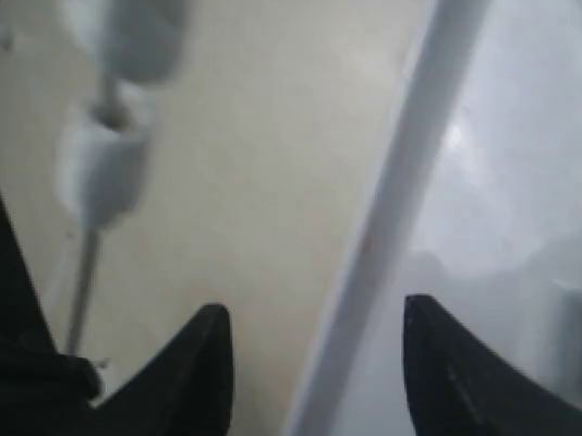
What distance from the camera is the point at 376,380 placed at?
195 millimetres

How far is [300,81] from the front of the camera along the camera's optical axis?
0.24m

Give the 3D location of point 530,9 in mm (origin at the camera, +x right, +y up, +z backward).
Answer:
(73, 64, -161)

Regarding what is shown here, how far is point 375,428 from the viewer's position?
0.19m

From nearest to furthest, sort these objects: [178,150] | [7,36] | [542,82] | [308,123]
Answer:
1. [542,82]
2. [308,123]
3. [178,150]
4. [7,36]

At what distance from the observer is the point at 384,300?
0.20 metres

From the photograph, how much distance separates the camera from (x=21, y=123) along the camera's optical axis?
48.9 cm

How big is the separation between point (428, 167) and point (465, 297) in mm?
45

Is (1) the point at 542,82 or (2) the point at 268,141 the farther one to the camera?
(2) the point at 268,141

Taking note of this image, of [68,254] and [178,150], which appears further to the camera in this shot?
[68,254]

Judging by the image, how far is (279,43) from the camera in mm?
249

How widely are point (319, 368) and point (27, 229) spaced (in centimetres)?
34.2

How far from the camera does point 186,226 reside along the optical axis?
11.49 inches

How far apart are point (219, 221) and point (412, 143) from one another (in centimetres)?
11.9

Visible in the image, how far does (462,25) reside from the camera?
0.18m

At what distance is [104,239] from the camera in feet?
1.19

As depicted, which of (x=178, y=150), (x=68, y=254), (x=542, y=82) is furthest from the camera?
(x=68, y=254)

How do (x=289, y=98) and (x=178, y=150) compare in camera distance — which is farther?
(x=178, y=150)

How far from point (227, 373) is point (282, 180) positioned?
0.14m

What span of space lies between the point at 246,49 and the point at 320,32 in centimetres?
5.0

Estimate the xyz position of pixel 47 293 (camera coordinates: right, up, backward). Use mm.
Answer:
(-183, -56, -417)

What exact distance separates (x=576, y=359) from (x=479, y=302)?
3.1 centimetres

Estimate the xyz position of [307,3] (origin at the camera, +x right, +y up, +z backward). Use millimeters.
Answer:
(8, 96, -237)
